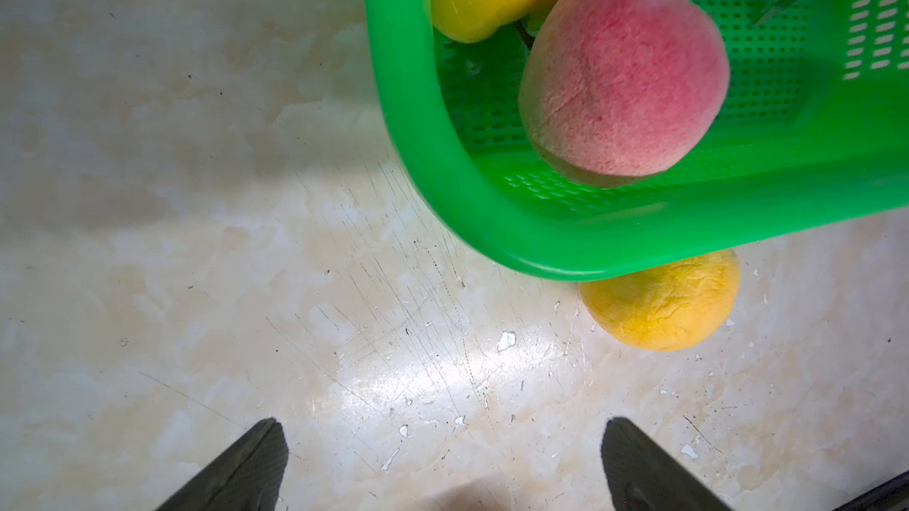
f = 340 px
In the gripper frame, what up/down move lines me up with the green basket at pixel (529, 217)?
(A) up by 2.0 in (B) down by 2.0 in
(A)
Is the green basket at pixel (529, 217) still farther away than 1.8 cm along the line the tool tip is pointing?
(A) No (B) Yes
(B)
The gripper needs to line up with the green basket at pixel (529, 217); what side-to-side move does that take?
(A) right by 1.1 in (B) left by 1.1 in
(A)
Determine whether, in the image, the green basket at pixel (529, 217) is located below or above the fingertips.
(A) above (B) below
(A)
